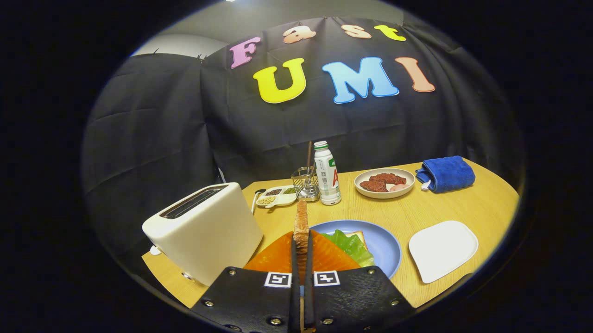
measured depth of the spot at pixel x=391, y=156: 65.8 centimetres
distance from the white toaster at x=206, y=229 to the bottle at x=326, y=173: 32.4 centimetres
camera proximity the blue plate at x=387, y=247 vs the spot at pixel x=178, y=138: the blue plate at x=387, y=247
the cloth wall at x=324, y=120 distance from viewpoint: 70.7 centimetres
